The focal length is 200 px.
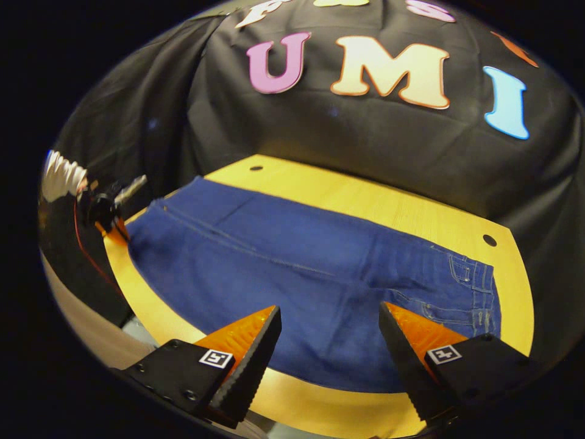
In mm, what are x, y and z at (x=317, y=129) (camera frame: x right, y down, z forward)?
(69, -341, 590)

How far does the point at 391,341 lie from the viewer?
8.8 cm

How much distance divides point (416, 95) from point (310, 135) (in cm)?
37.9

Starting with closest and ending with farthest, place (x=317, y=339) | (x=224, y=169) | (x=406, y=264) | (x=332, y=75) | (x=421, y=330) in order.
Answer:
(x=421, y=330) < (x=317, y=339) < (x=406, y=264) < (x=332, y=75) < (x=224, y=169)

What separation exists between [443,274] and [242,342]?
1.221ft

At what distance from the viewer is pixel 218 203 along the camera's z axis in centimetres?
54.0

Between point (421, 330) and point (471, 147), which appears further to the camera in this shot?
point (471, 147)

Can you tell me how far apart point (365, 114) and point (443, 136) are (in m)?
0.239

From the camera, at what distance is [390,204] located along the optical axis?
501mm

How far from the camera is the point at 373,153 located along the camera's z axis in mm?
536

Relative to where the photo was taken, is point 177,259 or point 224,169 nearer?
point 177,259

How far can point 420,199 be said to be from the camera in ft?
1.694

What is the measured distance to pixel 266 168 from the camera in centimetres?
74.6

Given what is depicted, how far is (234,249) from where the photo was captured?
38.2 centimetres

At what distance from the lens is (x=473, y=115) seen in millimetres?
274

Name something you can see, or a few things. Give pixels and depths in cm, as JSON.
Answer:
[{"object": "bench", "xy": [403, 210], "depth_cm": 47.5}]

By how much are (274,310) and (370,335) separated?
0.588ft

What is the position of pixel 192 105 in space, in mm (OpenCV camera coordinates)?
(-603, -711, 815)
